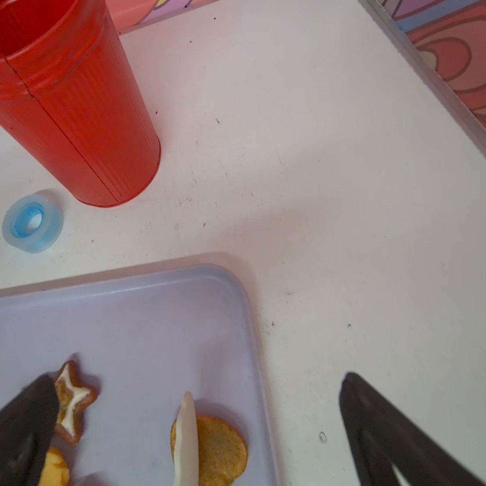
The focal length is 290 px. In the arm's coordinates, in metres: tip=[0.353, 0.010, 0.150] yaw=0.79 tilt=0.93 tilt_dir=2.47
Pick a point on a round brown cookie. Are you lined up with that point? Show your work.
Round brown cookie: at (224, 452)
Spot straight below the gripper: (228, 383)
Gap right in the picture ≈ -0.003 m
Gap up in the picture ≈ -0.038 m
Picture right, in the arm's axes = (cos(yaw), sin(yaw)) = (cos(0.79), sin(0.79)) = (0.704, 0.710)
Picture up, in the arm's axes = (-sin(yaw), cos(yaw)) = (-0.710, 0.704)
Move = gap right · picture right + gap up · picture up = -0.003 · (0.704, 0.710) + (-0.038) · (-0.710, 0.704) = (0.025, -0.029) m
New position = tip + move = (0.353, 0.010) + (0.025, -0.029) = (0.378, -0.019) m
Distance to move = √(0.025² + (-0.029)²) = 0.038 m
Lined up (within 0.02 m)? 0.038 ≥ 0.02, so no
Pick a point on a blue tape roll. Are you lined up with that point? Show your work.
Blue tape roll: at (32, 226)
Spot straight below the gripper: (228, 383)
Gap right in the picture ≈ -0.195 m
Gap up in the picture ≈ 0.130 m
Picture right, in the arm's axes = (cos(yaw), sin(yaw)) = (cos(0.79), sin(0.79)) = (0.704, 0.710)
Picture up, in the arm's axes = (-sin(yaw), cos(yaw)) = (-0.710, 0.704)
Move = gap right · picture right + gap up · picture up = -0.195 · (0.704, 0.710) + 0.130 · (-0.710, 0.704) = (-0.230, -0.047) m
New position = tip + move = (0.353, 0.010) + (-0.230, -0.047) = (0.123, -0.037) m
Distance to move = √((-0.230)² + (-0.047)²) = 0.235 m
Lined up (within 0.02 m)? 0.235 ≥ 0.02, so no
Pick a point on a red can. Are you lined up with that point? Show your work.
Red can: at (20, 33)
Spot straight below the gripper: (228, 383)
Gap right in the picture ≈ -0.151 m
Gap up in the picture ≈ 0.231 m
Picture right, in the arm's axes = (cos(yaw), sin(yaw)) = (cos(0.79), sin(0.79)) = (0.704, 0.710)
Picture up, in the arm's axes = (-sin(yaw), cos(yaw)) = (-0.710, 0.704)
Move = gap right · picture right + gap up · picture up = -0.151 · (0.704, 0.710) + 0.231 · (-0.710, 0.704) = (-0.270, 0.055) m
New position = tip + move = (0.353, 0.010) + (-0.270, 0.055) = (0.083, 0.065) m
Distance to move = √((-0.270)² + 0.055²) = 0.276 m
Lined up (within 0.02 m)? 0.276 ≥ 0.02, so no
